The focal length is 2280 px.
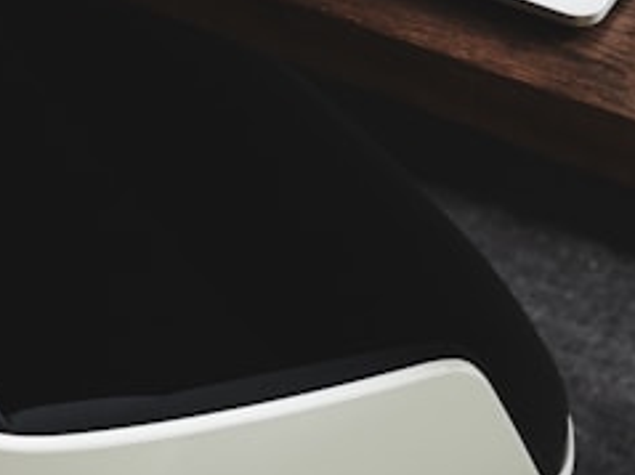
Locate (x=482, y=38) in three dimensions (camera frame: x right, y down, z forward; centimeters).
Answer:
(8, -9, 105)

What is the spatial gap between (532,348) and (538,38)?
0.20m

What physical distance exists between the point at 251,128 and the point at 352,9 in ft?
0.71

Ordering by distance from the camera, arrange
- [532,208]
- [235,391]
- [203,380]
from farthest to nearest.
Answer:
1. [532,208]
2. [203,380]
3. [235,391]

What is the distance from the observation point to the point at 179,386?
3.94 feet

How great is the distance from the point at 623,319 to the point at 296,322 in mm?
686

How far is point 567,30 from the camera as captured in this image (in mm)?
1051

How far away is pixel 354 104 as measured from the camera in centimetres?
202

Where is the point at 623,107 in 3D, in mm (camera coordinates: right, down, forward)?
(136, -58, 1017)

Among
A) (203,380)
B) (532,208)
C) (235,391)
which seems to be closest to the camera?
(235,391)

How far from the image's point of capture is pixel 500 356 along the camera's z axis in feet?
3.85

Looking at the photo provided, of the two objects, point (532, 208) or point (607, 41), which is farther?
point (532, 208)

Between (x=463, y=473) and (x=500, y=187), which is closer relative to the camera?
(x=463, y=473)

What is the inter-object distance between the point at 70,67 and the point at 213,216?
0.47 feet

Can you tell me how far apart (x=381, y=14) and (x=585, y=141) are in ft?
0.37

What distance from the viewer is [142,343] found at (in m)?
1.22

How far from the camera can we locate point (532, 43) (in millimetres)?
1045

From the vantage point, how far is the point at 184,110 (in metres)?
1.29

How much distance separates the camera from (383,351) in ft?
3.60

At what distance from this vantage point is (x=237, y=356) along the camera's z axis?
3.99ft

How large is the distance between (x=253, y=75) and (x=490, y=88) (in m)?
0.26

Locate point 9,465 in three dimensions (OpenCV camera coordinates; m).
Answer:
(-0.13, 0.09, 0.94)

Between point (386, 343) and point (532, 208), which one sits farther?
point (532, 208)
